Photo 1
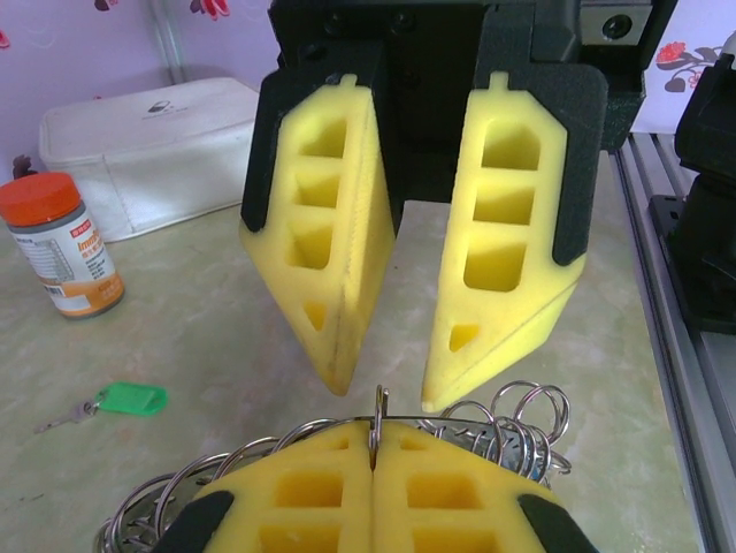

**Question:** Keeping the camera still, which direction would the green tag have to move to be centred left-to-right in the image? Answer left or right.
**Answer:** right

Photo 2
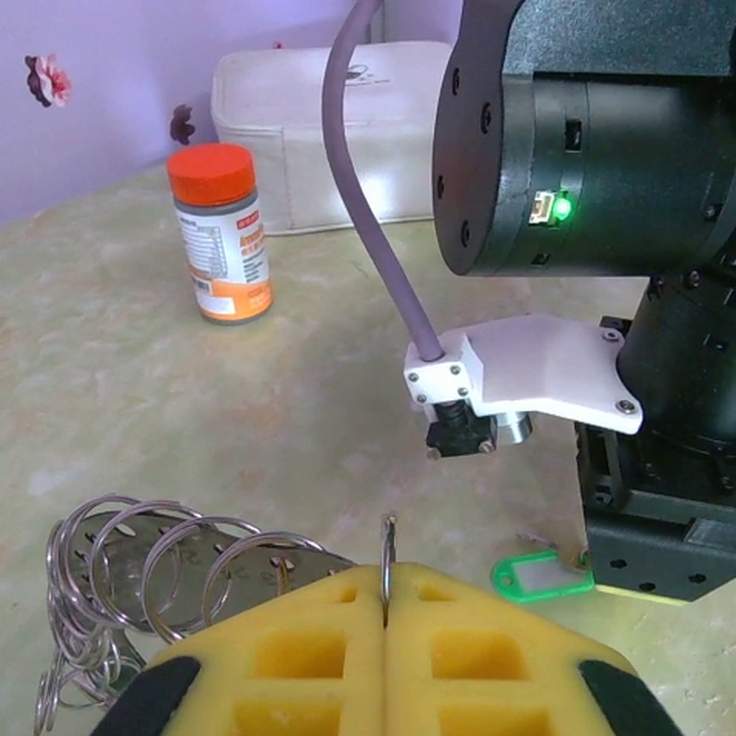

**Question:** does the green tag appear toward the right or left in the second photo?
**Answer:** right

